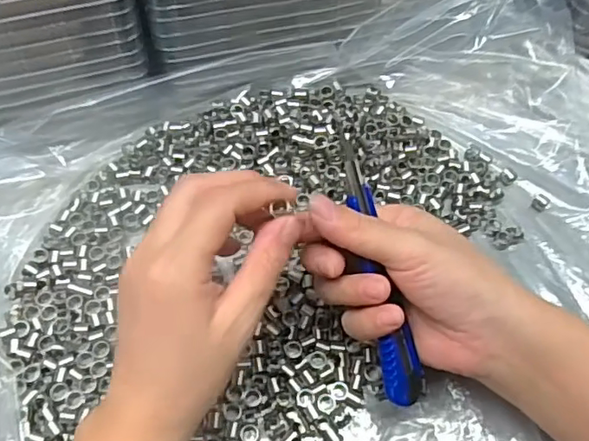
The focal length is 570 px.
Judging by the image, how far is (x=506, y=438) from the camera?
31.6 cm

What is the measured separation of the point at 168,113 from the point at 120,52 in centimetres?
6.6

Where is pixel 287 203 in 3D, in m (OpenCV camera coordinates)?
(-0.003, -0.008, 0.266)

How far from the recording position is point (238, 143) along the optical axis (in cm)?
40.2

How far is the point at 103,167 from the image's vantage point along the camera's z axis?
0.401 metres

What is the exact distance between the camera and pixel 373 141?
40.3 centimetres

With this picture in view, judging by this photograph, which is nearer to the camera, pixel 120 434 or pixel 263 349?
pixel 120 434

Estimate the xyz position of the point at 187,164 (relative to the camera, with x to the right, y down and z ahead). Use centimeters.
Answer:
(-7.4, -3.9, 39.8)

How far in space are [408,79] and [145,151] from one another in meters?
0.201

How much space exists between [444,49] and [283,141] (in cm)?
13.3

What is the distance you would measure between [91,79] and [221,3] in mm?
100

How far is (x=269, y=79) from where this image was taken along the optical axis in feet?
1.395

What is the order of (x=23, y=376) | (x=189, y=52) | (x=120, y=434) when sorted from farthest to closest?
(x=189, y=52), (x=23, y=376), (x=120, y=434)

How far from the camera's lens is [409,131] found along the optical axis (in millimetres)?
410

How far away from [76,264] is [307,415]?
0.171 meters

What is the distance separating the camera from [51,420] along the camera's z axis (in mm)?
315

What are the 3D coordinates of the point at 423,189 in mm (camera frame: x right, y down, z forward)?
(89, -21, 393)

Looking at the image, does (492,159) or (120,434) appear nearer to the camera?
(120,434)

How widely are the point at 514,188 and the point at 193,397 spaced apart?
0.266 meters

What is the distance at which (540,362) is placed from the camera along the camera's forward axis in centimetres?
27.3

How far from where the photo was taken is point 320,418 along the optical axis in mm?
318

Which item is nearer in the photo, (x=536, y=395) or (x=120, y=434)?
(x=120, y=434)

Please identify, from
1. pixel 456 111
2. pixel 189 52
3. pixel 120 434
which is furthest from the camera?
pixel 456 111
